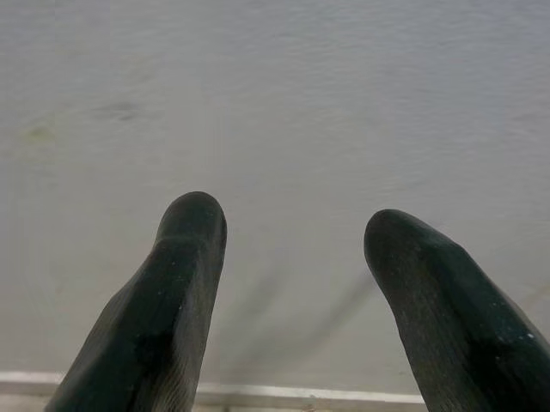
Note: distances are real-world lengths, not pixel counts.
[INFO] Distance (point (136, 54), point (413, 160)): 8.7 inches
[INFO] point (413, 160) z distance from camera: 11.3 inches
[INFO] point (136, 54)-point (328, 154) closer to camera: point (136, 54)
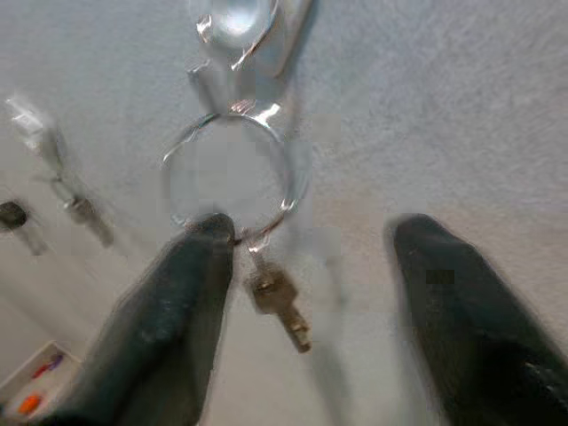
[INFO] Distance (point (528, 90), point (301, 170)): 3.2 inches
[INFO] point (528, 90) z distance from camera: 3.7 inches
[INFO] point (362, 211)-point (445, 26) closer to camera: point (445, 26)
